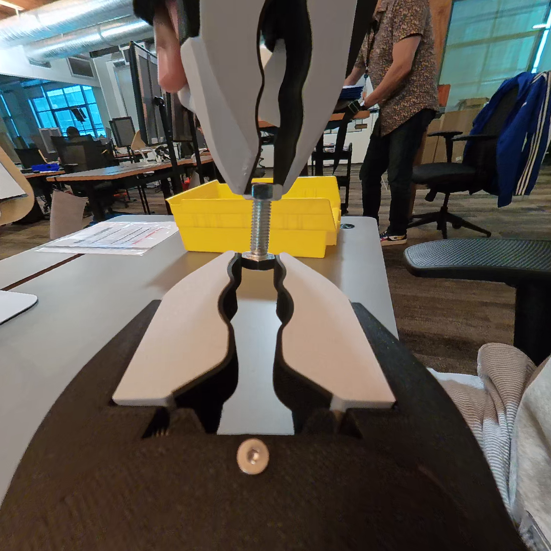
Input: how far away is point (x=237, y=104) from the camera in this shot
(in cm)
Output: 9.6 cm
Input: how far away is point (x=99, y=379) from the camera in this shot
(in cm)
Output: 6.5 cm
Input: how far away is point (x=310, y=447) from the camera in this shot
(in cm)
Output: 5.2 cm
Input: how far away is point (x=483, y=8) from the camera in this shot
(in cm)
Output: 435.5 cm
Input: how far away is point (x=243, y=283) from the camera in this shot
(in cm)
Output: 39.5 cm
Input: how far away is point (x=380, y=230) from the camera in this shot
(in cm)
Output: 256.8 cm
